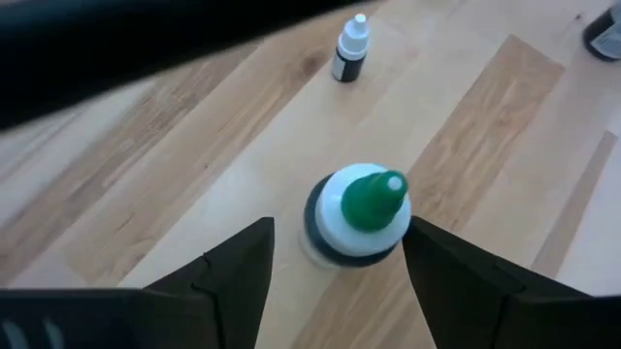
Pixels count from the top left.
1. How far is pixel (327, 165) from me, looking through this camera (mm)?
approximately 202mm
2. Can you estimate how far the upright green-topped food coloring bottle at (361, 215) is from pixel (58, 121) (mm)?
approximately 213mm
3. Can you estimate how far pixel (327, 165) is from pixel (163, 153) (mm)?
approximately 104mm
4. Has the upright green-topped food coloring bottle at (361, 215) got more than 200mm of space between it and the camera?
nope
